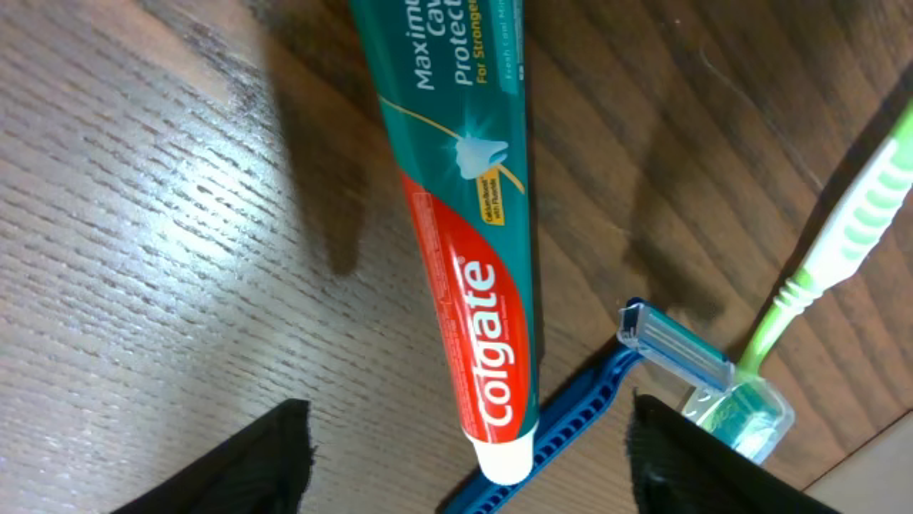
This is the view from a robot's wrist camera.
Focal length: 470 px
### To list the toothbrush seen at (x=842, y=227) ahead of the blue razor seen at (x=572, y=414) when naming things across the image from one edge to the other, which edge, right or left, do you begin at?
Options: left | right
right

### Which way could the blue razor seen at (x=572, y=414) slide in the image and risk hitting the toothbrush seen at (x=842, y=227), right or left?
Options: left | right
right

